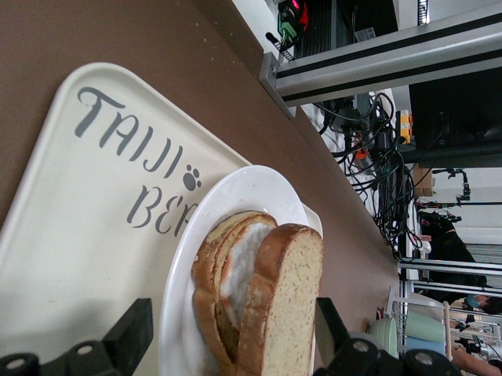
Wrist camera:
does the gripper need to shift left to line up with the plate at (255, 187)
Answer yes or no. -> No.
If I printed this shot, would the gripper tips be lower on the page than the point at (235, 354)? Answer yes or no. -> No.
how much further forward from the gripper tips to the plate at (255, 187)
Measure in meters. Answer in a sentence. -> The gripper's remaining advance to be level with the plate at (255, 187) is 0.105 meters.
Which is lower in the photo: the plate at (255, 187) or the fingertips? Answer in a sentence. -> The fingertips are lower in the photo.
